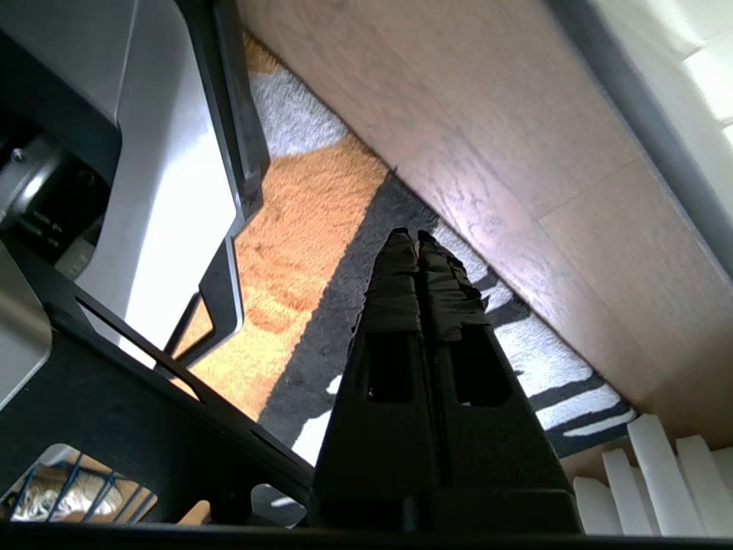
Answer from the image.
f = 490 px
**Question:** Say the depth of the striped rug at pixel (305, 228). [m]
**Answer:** 0.648

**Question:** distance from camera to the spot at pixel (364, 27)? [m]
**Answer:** 0.497

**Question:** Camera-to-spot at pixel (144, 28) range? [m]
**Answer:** 0.284

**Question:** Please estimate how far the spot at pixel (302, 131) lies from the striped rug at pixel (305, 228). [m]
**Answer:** 0.130

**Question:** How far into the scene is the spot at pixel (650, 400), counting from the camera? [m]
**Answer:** 0.749

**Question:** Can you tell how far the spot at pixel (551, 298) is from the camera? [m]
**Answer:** 0.664

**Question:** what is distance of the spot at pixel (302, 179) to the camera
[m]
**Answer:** 0.607

